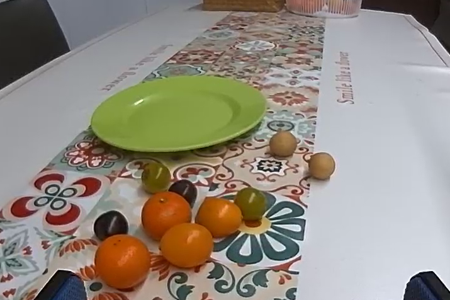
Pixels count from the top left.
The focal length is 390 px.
Horizontal move in the image needed to bring the white basket @ 310,0 to the small orange @ 184,245: left.
depth from camera, the small orange @ 184,245 vs the white basket @ 310,0: closer
the small orange @ 184,245 is the destination; in depth from the camera, the green plate @ 174,114 goes closer
Toward the white basket @ 310,0, the green plate @ 174,114 must move in the image in this vertical direction: up.
direction to move the green plate @ 174,114 to reach the white basket @ 310,0, left or right: right
Considering only the image's vertical axis, the way the small orange @ 184,245 lies from the white basket @ 310,0 is down.
